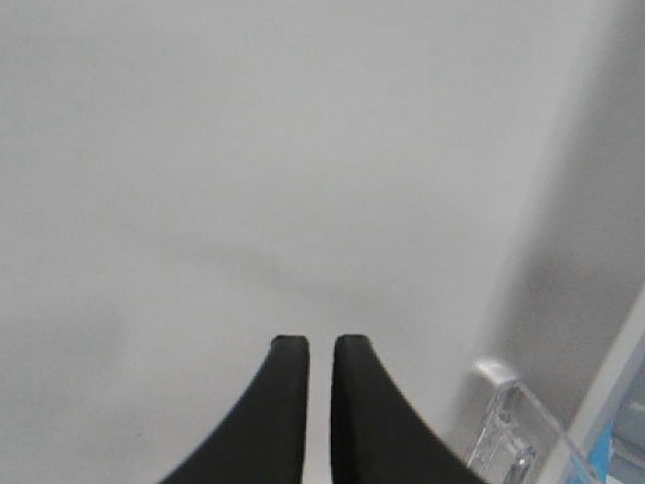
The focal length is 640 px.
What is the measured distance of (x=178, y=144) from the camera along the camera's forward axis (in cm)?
18.4

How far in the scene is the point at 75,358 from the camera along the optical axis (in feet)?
0.65

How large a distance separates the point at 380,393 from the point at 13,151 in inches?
4.97

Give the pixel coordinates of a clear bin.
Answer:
(513, 439)

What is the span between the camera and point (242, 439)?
8.1 centimetres

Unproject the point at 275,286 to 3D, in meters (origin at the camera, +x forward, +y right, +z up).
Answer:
(0.221, -0.016, -0.015)

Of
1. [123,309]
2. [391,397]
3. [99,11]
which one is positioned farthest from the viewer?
[123,309]

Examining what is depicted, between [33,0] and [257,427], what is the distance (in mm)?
127

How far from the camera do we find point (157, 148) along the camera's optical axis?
0.18 m

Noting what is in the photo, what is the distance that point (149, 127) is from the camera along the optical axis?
0.596ft

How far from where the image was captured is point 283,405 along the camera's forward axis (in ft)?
0.29

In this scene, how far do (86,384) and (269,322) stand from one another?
0.209ft

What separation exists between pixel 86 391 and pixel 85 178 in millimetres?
71

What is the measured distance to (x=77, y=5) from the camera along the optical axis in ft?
0.53

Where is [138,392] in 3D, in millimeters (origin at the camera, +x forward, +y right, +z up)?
(218, -62, -50)

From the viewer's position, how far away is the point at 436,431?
26.9 centimetres

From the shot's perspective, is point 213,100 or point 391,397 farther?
point 213,100
